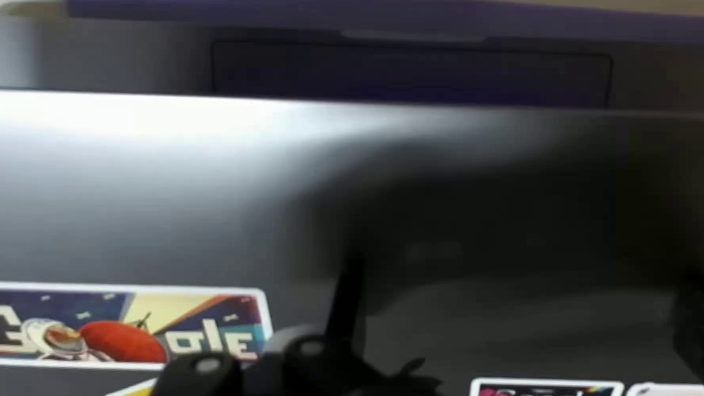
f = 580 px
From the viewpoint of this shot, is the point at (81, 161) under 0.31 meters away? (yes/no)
Yes.

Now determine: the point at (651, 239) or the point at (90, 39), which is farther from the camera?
Of the point at (651, 239) and the point at (90, 39), the more remote from the camera is the point at (90, 39).

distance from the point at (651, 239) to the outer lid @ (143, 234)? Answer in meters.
The distance of the point at (651, 239) from the outer lid @ (143, 234) is about 0.130 meters.

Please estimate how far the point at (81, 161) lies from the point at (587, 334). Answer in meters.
In the real scene, the point at (81, 161) and the point at (587, 334) are separated by 0.140 meters, point to point.

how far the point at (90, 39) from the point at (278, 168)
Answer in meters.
The estimated distance from the point at (278, 168) to the point at (90, 39) is 0.101 meters.

